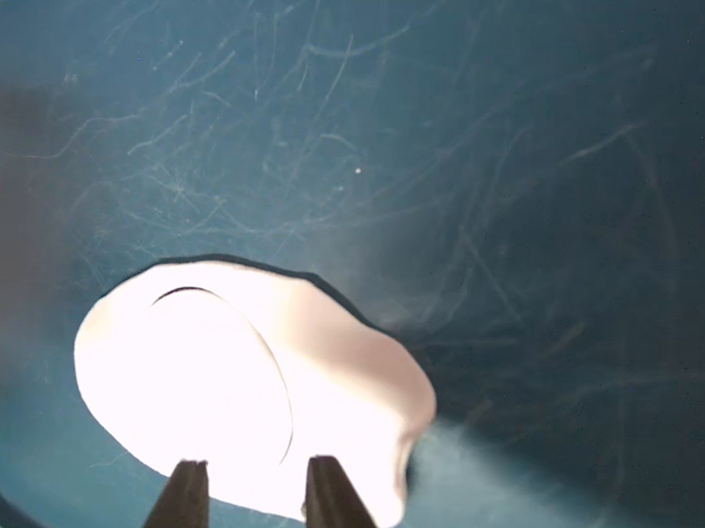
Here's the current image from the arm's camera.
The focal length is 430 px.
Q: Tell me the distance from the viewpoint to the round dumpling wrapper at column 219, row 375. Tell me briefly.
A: 0.140 m, roughly.
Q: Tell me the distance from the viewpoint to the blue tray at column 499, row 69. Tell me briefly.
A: 0.100 m, roughly.
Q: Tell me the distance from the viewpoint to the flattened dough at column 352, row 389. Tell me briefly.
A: 0.125 m, roughly.
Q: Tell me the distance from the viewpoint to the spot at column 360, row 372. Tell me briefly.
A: 0.123 m, roughly.
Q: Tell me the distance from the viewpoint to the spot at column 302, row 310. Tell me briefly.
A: 0.124 m, roughly.
